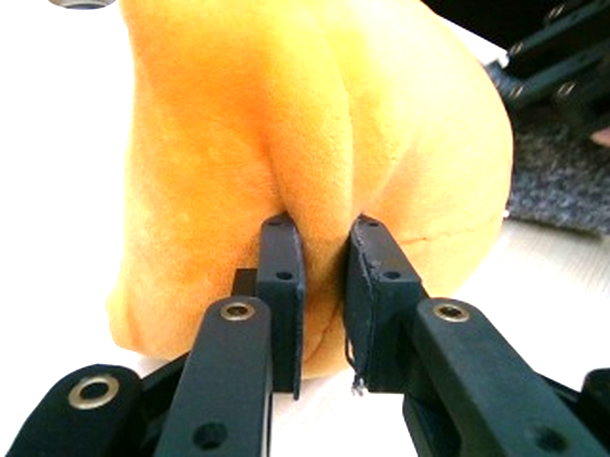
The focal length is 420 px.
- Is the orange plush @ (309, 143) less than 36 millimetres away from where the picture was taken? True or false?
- False
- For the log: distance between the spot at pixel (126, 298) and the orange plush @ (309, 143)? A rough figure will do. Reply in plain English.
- I'd say 70 millimetres.
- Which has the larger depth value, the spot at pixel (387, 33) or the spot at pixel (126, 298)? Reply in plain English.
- The farther one is the spot at pixel (126, 298).
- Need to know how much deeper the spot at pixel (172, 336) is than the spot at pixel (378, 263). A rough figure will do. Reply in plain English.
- Around 30 millimetres, I think.
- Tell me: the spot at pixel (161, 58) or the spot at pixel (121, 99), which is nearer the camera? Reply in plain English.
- The spot at pixel (161, 58) sits closer.
